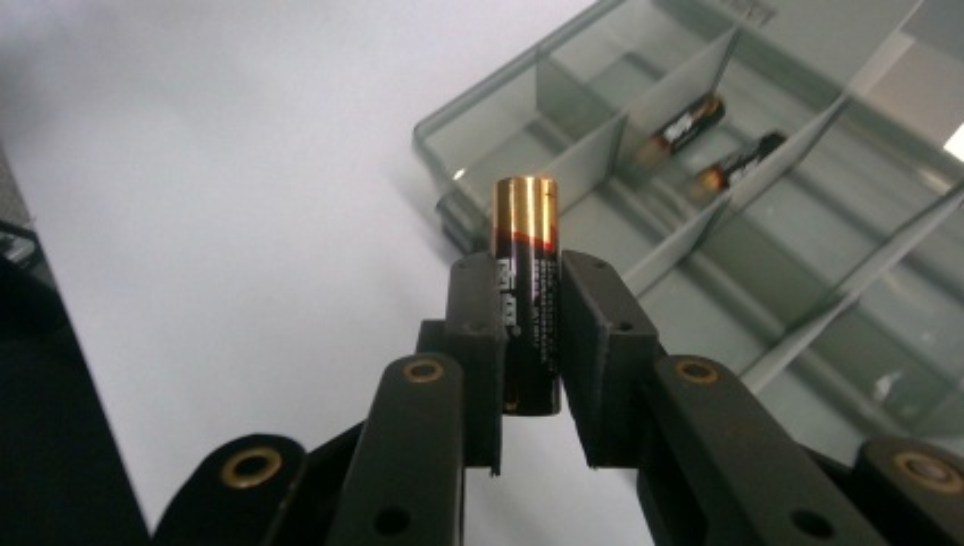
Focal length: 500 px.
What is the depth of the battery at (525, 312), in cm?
9.7
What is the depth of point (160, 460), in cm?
19.6
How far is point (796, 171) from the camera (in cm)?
21.0
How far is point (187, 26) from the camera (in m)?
0.295
